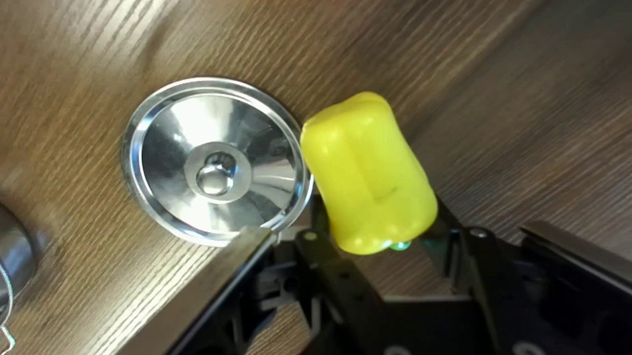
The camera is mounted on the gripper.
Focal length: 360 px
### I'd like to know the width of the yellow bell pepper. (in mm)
43 mm

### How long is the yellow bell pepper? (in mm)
67 mm

